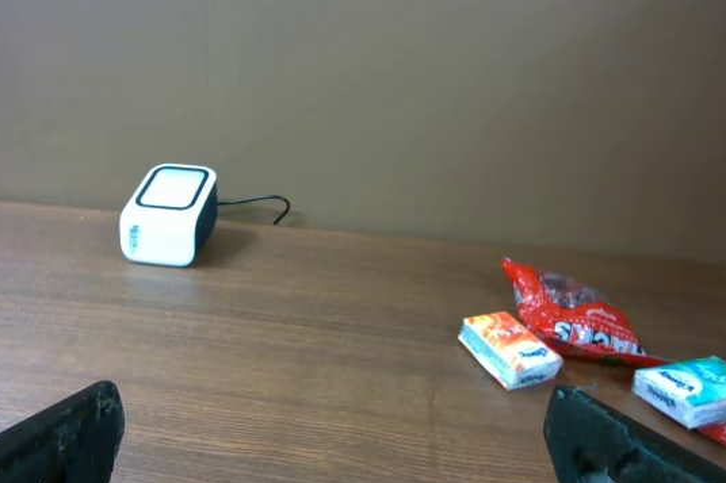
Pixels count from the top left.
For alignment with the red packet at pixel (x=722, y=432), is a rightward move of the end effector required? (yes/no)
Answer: yes
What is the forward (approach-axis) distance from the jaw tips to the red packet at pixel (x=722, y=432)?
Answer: Approximately 0.171m.
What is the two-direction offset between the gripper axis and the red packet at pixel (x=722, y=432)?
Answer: Right by 0.293m, down by 0.197m.
